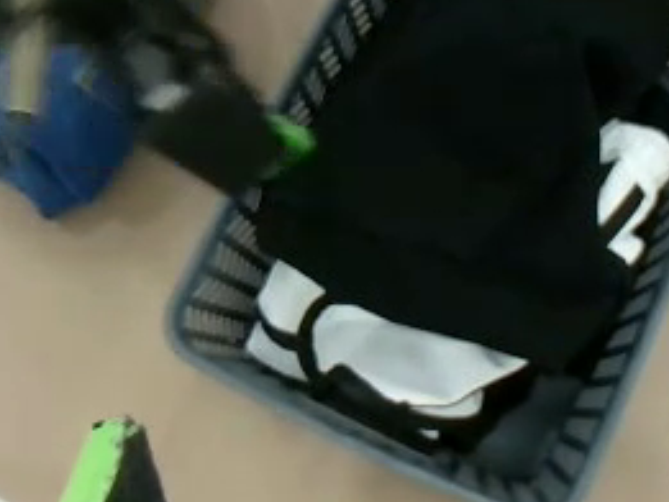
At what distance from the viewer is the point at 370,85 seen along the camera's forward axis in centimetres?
43.3

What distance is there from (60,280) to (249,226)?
17.9 centimetres

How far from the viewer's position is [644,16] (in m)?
0.403

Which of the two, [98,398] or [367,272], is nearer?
[367,272]

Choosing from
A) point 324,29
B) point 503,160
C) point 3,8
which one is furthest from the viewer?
point 324,29

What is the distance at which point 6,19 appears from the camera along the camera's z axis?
246 millimetres

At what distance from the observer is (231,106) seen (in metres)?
0.289

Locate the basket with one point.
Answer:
(413, 434)

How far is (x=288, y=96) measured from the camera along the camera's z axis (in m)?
0.477

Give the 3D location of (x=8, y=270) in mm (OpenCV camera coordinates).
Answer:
(-222, 15, 610)

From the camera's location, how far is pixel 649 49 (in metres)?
0.409

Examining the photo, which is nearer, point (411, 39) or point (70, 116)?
point (411, 39)

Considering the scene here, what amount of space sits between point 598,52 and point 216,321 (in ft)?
0.800

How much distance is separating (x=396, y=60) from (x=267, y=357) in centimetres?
17.9

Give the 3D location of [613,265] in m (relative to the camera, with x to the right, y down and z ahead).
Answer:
(0.127, 0.007, 0.413)

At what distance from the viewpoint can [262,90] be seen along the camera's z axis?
1.992 ft

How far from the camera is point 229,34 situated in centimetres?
61.8

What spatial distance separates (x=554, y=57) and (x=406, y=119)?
2.80 inches
